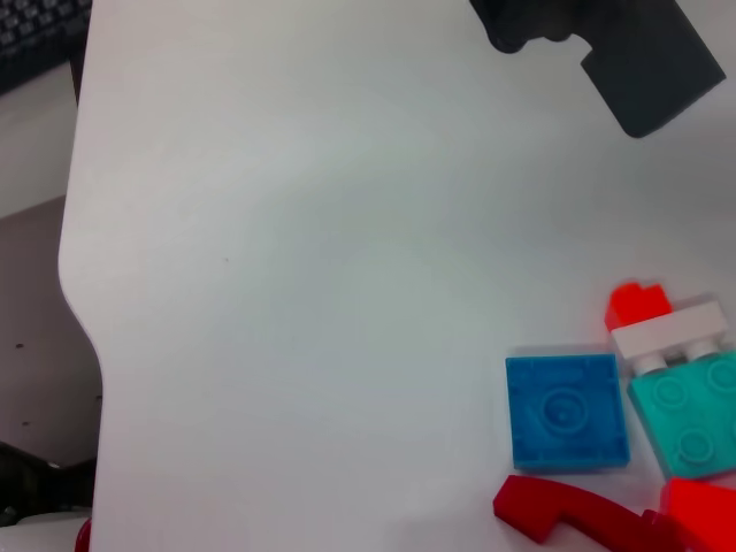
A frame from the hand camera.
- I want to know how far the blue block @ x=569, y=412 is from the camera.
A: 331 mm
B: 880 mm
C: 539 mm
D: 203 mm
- D
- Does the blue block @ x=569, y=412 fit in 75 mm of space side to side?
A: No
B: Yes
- B
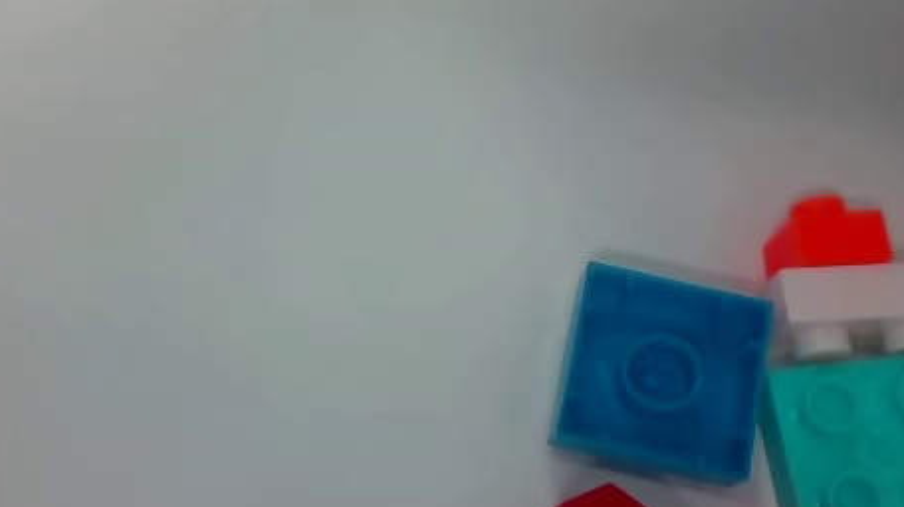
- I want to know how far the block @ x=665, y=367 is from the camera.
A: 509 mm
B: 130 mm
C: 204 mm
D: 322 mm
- C
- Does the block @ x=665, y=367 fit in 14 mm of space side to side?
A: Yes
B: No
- B
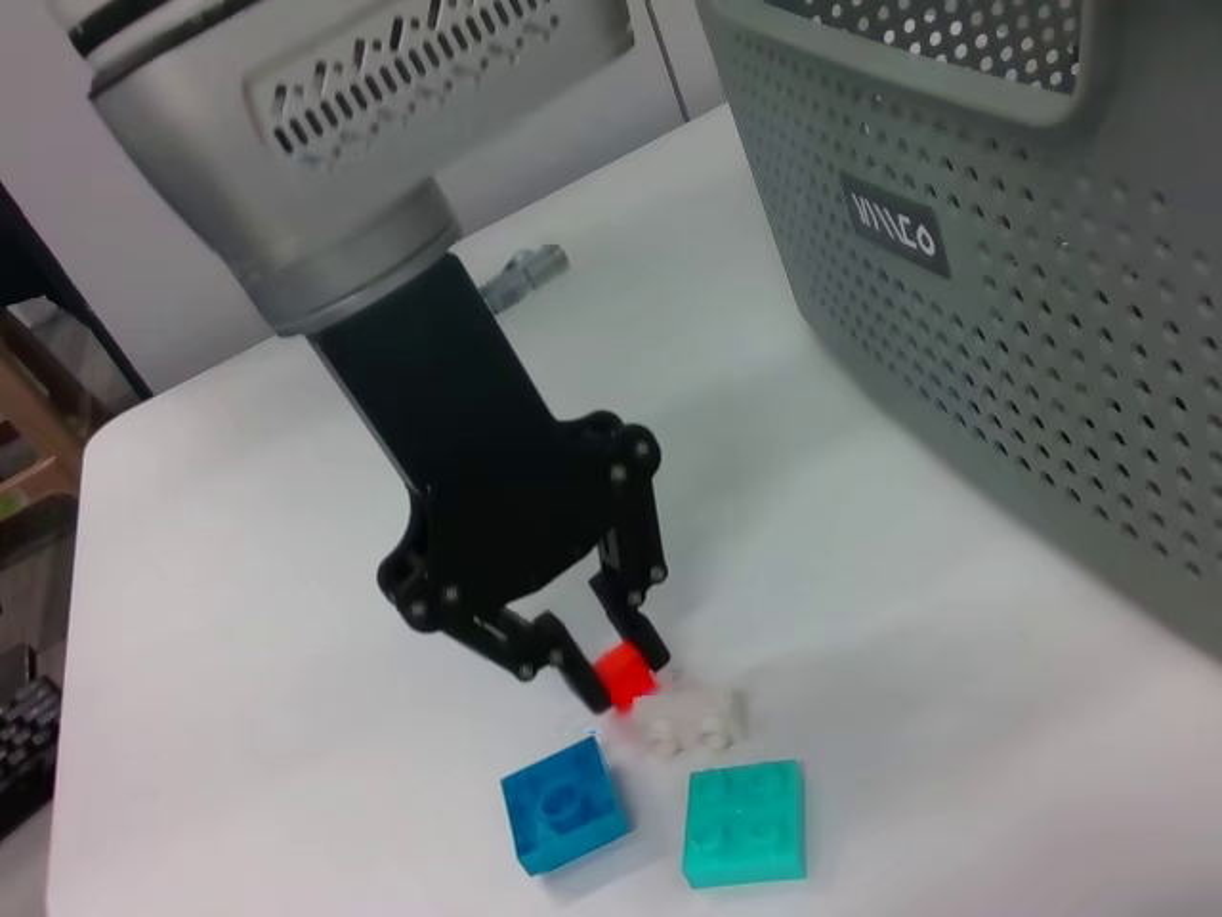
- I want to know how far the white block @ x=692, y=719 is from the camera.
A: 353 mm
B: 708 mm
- A
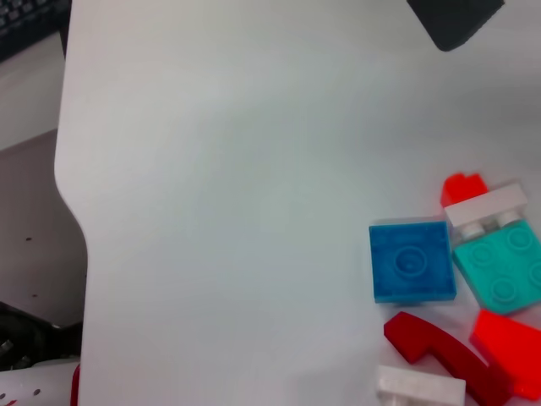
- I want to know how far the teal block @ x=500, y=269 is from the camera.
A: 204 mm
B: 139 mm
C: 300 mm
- A
